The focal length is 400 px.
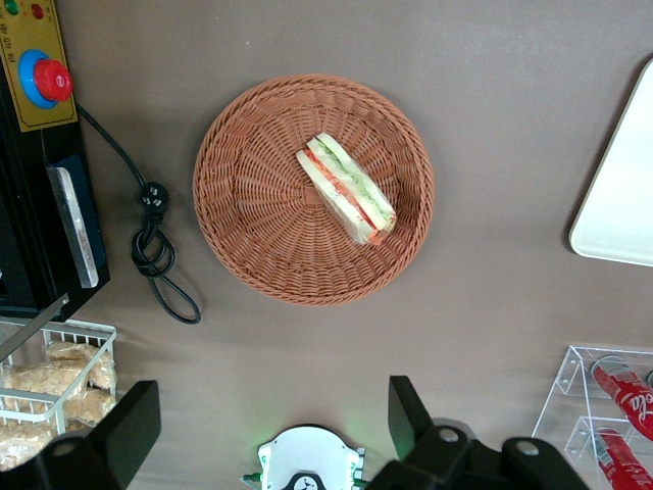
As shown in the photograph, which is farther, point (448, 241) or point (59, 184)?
point (448, 241)

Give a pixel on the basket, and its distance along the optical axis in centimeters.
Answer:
[255, 236], 54.8 centimeters

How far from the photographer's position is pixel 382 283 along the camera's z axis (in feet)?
1.729

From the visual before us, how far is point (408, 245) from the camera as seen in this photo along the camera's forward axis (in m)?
0.502

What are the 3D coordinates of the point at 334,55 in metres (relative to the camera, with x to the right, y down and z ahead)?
(0.006, -0.229, 0.464)

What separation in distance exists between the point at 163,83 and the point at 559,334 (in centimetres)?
67.4

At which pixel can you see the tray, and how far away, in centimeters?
(620, 204), 52.8 centimeters

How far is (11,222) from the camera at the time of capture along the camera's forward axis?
417mm

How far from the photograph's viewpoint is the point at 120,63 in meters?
0.473

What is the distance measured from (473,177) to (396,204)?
0.109 metres

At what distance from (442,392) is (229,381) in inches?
14.47

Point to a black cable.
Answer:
[158, 255]

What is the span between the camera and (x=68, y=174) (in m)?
0.435

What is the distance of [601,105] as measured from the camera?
0.479 m

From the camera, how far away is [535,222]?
21.45 inches

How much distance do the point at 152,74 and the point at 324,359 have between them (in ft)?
1.576

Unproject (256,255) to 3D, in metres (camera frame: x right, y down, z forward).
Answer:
(-0.100, 0.008, 0.547)

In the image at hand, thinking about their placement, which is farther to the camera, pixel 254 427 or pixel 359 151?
pixel 254 427

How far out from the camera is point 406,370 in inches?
25.97

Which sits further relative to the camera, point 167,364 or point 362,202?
point 167,364
